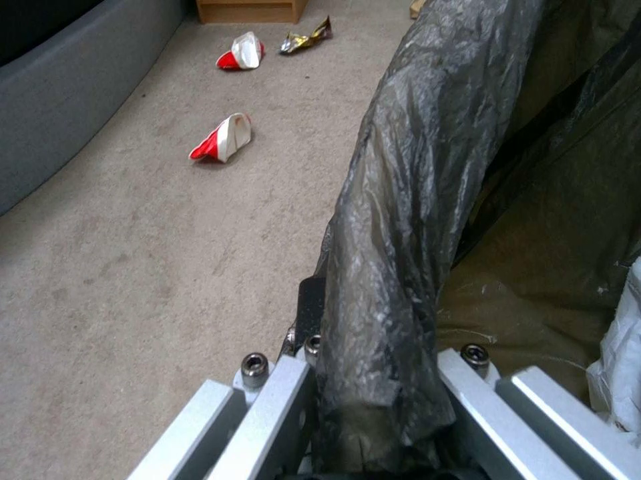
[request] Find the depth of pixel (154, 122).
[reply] 82.1 cm.
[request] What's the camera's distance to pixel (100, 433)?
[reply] 42.7 cm.
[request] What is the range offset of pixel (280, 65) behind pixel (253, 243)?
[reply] 39.1 cm.
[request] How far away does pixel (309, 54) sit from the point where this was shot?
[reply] 103.5 cm.
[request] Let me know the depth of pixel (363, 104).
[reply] 87.6 cm.
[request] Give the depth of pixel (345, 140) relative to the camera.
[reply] 78.3 cm.
